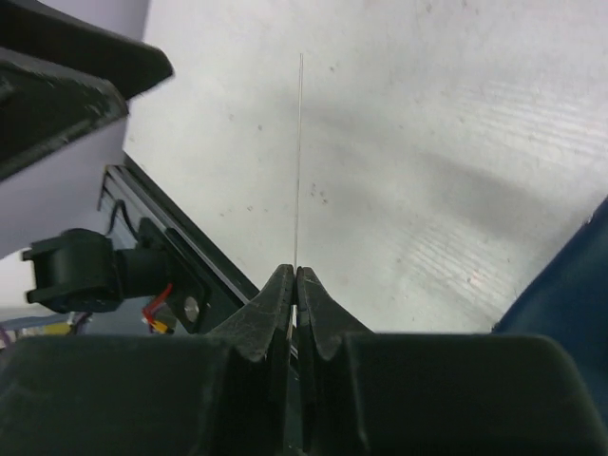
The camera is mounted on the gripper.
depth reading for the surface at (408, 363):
32 millimetres
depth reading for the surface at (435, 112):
243 millimetres
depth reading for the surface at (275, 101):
354 millimetres
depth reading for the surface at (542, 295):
187 millimetres
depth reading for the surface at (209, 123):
435 millimetres
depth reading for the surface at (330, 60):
306 millimetres
